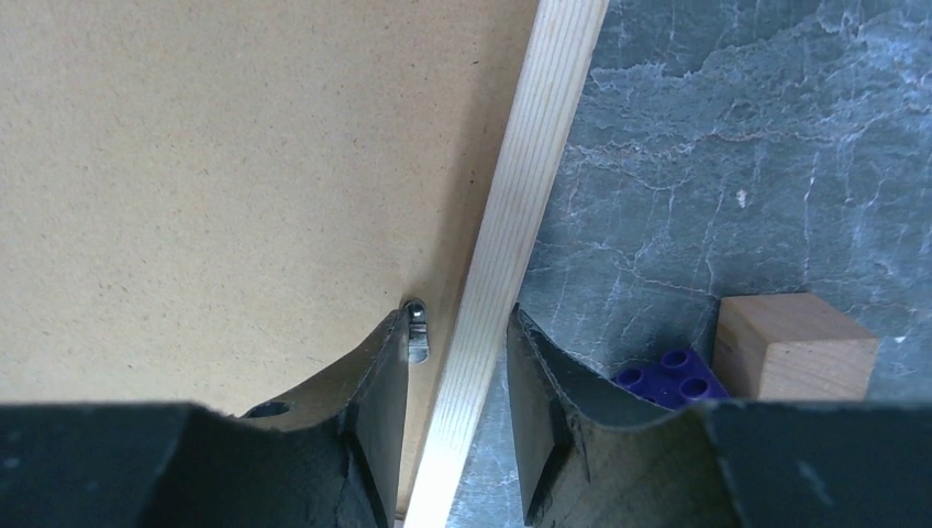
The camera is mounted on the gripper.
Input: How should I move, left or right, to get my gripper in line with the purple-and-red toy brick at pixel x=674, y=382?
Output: right
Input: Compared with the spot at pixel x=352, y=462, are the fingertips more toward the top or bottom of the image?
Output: top
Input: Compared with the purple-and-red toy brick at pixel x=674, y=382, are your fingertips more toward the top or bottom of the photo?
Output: top
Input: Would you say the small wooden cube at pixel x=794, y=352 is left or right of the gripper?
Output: right
